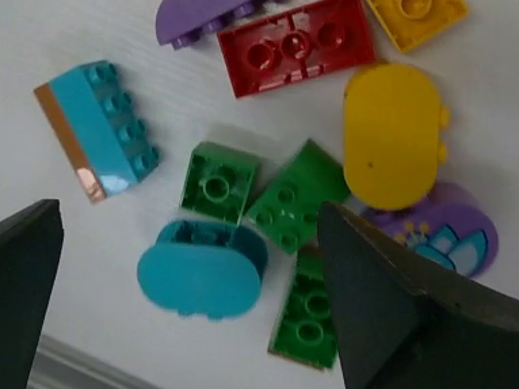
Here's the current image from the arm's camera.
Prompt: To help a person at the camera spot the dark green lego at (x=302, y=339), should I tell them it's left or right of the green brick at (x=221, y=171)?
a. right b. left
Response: a.

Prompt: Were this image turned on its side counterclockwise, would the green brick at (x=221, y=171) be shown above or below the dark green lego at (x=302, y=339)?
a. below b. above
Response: a.

